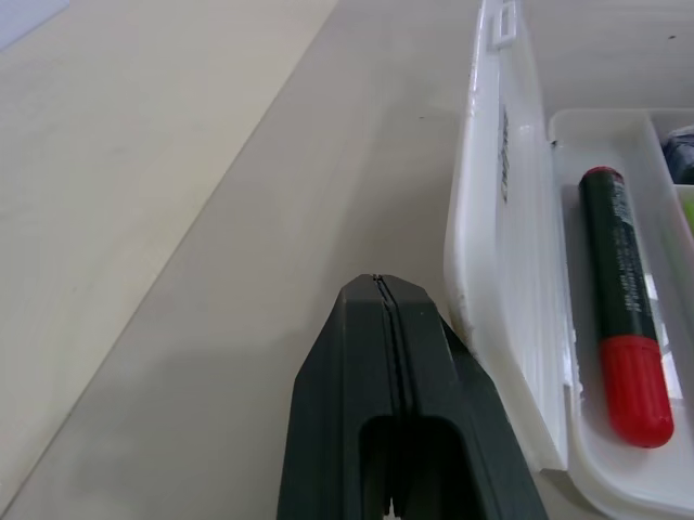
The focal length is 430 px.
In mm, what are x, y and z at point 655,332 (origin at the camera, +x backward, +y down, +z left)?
(-128, 21, -94)

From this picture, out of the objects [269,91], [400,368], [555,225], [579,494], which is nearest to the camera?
[400,368]

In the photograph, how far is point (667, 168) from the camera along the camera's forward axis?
17.2 centimetres

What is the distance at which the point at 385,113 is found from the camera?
22.8 centimetres

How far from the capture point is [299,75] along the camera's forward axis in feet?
0.870

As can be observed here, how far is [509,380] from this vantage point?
0.252 feet

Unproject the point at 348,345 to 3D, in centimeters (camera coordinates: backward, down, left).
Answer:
(-6.4, 1.2, 0.0)

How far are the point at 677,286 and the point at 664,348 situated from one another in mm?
28

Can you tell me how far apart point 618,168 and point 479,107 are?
0.129 metres

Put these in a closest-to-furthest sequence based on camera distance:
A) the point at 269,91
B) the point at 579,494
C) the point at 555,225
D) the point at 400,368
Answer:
the point at 400,368 < the point at 579,494 < the point at 555,225 < the point at 269,91

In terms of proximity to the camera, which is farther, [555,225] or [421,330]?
[555,225]

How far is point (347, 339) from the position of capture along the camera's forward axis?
0.213 ft

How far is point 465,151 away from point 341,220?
0.103 meters

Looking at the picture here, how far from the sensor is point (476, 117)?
91 mm

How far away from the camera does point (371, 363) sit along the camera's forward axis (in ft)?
0.201

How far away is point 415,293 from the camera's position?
0.078 metres

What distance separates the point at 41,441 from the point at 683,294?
0.714 feet

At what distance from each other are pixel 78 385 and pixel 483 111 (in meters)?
0.155

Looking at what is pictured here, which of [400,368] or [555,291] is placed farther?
[555,291]

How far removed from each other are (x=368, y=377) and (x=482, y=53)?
9.3 cm

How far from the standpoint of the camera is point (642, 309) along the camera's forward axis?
0.432ft

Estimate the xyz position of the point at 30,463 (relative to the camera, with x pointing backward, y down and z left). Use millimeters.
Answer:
(-130, 62, 97)

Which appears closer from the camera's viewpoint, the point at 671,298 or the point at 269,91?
the point at 671,298
